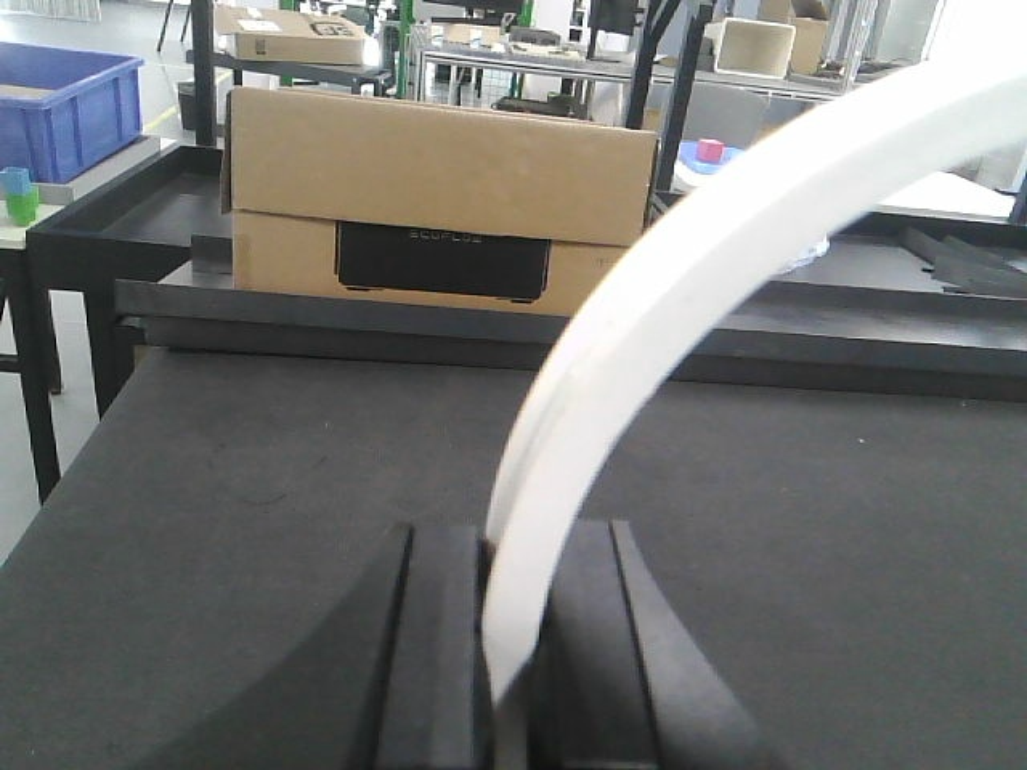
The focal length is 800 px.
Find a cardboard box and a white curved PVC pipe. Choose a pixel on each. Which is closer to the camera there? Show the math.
Cardboard box: at (414, 204), depth ≈ 87.1 cm
White curved PVC pipe: at (854, 151), depth ≈ 8.0 cm
Compare the depths: 8.0 < 87.1
Closer to the camera: white curved PVC pipe
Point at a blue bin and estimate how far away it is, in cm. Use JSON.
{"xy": [69, 103], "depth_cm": 133.7}
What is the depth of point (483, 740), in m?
0.076
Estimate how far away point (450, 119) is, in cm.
84.1
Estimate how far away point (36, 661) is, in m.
0.522
